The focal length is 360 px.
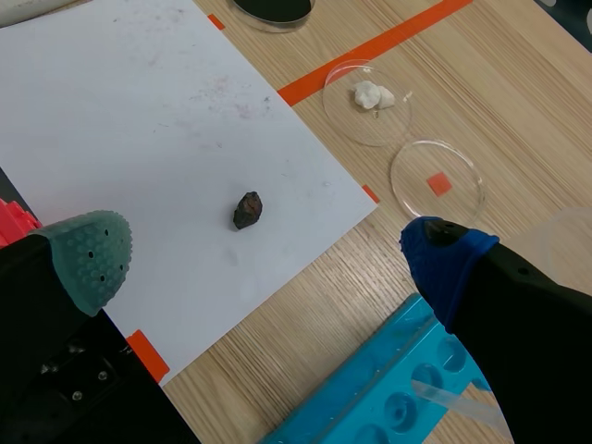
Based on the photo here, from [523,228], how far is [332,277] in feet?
0.651

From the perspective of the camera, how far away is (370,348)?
0.261 metres

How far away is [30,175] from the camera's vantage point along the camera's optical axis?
257mm

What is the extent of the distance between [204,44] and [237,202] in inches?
6.19

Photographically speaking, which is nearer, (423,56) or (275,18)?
(275,18)

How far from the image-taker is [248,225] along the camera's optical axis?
0.273m

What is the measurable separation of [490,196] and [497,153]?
0.053 metres

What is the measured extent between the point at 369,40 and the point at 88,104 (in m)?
0.276

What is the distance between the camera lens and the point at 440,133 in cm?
35.6

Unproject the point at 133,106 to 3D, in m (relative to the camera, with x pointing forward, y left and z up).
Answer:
(0.293, 0.137, 0.092)

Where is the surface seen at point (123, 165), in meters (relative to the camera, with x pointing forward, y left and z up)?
(0.275, 0.136, 0.042)

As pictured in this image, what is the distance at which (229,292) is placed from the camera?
261 mm

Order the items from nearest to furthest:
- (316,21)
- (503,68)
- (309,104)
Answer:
(309,104)
(316,21)
(503,68)

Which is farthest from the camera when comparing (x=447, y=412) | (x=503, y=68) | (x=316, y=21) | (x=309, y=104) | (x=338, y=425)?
(x=503, y=68)

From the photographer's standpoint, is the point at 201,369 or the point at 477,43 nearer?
the point at 201,369

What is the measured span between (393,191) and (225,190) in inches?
5.74

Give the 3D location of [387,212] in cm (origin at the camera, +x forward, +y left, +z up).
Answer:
(31.2, -7.3, 0.7)

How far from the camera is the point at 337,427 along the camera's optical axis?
8.84 inches

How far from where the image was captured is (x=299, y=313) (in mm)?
267

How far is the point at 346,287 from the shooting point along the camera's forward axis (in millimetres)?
282

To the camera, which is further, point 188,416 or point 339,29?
point 339,29

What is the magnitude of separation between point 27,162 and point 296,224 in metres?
0.203

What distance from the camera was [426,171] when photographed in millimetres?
336
